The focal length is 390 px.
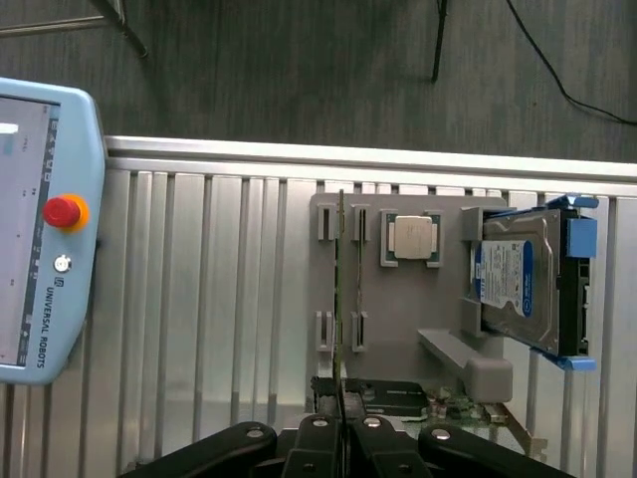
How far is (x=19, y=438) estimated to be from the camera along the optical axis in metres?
0.407

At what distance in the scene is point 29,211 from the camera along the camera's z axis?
0.383 metres

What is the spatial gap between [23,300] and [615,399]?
0.627m

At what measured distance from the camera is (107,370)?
412 millimetres

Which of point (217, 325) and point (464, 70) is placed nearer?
point (217, 325)

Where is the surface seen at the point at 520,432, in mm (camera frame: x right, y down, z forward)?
(161, 150, 308)

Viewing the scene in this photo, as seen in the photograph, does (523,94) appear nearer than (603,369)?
No

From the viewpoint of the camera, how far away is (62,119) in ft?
1.252

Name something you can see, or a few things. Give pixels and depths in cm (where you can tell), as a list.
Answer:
- bench [199, 298]: 41.4 cm
- ram [339, 298]
- grey holder [398, 310]: 41.0 cm

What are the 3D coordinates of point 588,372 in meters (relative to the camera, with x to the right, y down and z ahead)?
(0.295, 0.141, 0.422)

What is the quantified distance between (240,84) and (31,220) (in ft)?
3.280

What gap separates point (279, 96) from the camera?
1.256 m

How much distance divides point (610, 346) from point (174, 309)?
1.552 feet

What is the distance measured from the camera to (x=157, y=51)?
1.252 m

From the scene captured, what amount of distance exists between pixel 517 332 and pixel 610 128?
135.9 cm

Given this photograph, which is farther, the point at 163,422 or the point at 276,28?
the point at 276,28

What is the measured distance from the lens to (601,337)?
42.3cm

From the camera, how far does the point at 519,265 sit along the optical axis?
1.027ft
